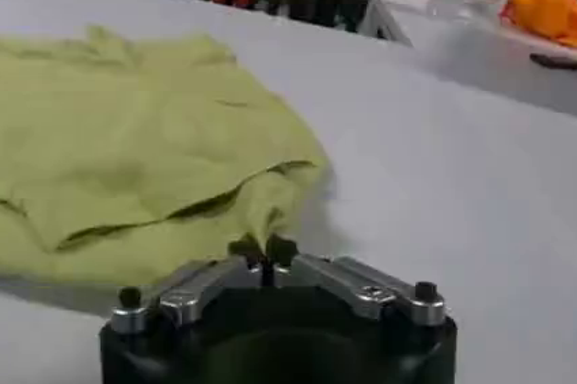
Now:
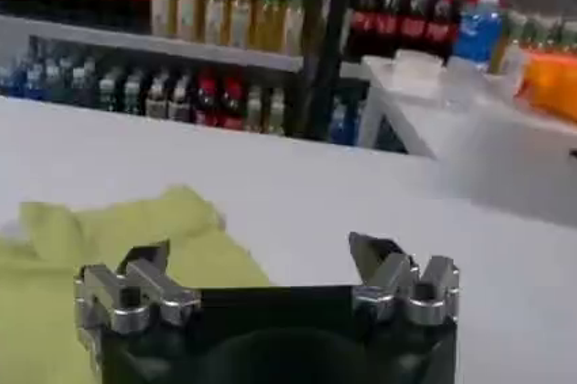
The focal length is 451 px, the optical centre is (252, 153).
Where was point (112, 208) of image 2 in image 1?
[152, 44]
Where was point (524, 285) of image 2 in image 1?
[458, 122]
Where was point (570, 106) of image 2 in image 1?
[544, 23]
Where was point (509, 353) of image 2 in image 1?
[434, 150]
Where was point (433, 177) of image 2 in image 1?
[407, 58]
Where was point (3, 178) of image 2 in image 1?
[65, 20]
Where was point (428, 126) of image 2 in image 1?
[412, 27]
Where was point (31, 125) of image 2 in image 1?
out of view
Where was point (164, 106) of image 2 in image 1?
hidden
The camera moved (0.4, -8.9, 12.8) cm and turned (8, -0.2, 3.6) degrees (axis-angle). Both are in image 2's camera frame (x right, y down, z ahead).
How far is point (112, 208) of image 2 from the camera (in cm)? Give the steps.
Same point in image 1: (152, 44)
Lens distortion: small
Without the rotation = (152, 44) rotated by (-8, 0.2, -3.6) degrees = (151, 115)
Disparity in y = 115 - 208 = -93 px
Pixels from centre = 115 - 153 = -38 px
Depth = (focal length × move down - pixels from centre × move ahead) / disparity = (451 × (-8.9) - (-38) × 12.8) / (-93) = (-4013.9 - (-486.4)) / (-93) = -3527.5 / (-93) = 37.9 cm
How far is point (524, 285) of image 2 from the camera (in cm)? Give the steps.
Same point in image 1: (458, 122)
Lens distortion: small
Without the rotation = (458, 122) rotated by (-8, 0.2, -3.6) degrees = (459, 172)
Disparity in y = 172 - 285 = -113 px
Pixels from centre = 172 - 153 = 19 px
Depth = (focal length × move down - pixels from centre × move ahead) / disparity = (451 × (-8.9) - 19 × 12.8) / (-113) = (-4013.9 - 243.2) / (-113) = -4257.1 / (-113) = 37.7 cm
